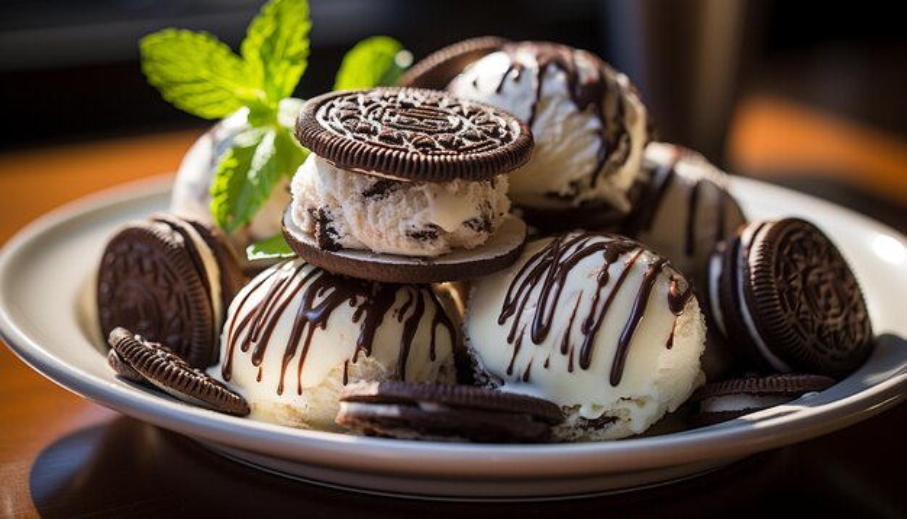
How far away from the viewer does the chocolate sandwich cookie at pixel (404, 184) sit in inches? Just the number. 12.5
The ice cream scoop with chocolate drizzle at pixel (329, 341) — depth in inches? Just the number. 12.7
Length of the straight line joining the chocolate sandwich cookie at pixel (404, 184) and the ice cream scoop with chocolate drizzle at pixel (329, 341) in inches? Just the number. 1.3
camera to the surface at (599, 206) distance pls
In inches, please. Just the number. 14.3
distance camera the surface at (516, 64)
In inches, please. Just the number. 14.4
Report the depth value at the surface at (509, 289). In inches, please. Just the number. 12.8
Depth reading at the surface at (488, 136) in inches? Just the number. 12.7
